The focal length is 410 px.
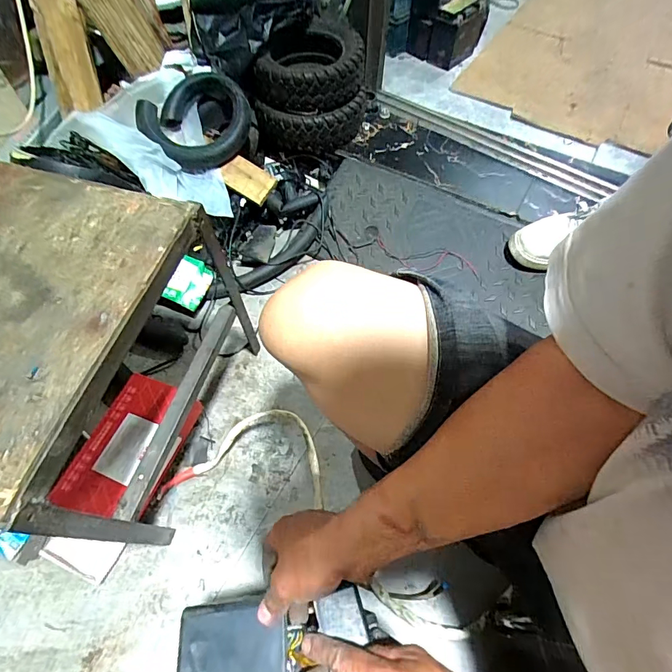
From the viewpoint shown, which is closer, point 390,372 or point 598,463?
point 598,463

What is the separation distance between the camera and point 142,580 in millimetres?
608

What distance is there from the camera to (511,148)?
1.006 metres

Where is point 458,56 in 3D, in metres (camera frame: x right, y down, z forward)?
(0.346, -0.792, 1.165)

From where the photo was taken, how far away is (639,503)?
0.239m

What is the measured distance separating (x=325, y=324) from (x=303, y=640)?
12.09 inches

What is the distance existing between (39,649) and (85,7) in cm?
113.7

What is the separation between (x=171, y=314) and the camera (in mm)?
845

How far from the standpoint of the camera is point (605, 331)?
0.807ft

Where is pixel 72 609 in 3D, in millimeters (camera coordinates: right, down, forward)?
(-377, 391, 592)

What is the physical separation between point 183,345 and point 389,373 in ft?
1.888

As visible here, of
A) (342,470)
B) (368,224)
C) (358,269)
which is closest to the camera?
(358,269)

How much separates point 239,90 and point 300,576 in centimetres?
91.9

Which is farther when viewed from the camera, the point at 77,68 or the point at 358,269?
the point at 77,68

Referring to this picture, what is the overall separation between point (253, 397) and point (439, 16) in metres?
1.172

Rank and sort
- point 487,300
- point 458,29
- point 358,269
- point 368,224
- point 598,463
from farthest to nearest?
point 458,29
point 368,224
point 487,300
point 358,269
point 598,463

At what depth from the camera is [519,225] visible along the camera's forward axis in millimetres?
888

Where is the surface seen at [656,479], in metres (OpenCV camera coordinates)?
(0.177, 0.079, 0.228)

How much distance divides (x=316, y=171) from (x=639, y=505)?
3.178ft

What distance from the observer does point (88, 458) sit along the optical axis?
628 millimetres

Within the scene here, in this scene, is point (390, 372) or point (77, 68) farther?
point (77, 68)

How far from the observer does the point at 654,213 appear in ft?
0.694

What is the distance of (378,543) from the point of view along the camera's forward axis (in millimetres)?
335
